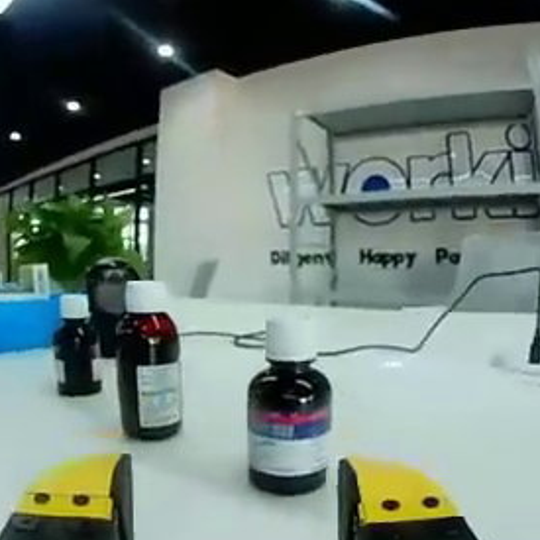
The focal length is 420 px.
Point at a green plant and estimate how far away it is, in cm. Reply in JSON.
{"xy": [67, 234], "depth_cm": 85.5}
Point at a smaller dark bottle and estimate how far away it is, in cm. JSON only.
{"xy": [77, 362], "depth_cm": 37.0}
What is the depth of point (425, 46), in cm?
253.4
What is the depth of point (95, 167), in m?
5.155
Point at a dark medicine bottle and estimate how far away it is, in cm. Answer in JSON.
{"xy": [291, 395], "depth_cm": 20.5}
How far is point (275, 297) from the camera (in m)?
3.184
